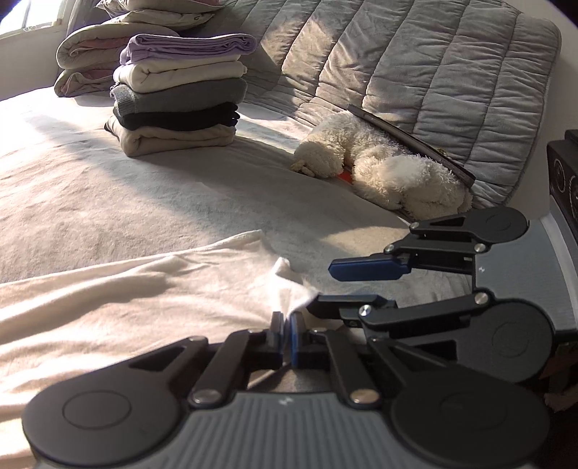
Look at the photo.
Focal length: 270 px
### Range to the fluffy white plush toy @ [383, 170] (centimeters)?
About 36.3cm

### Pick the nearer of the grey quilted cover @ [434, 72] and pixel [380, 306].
Pixel [380, 306]

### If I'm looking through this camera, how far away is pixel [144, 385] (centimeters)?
About 5.7cm

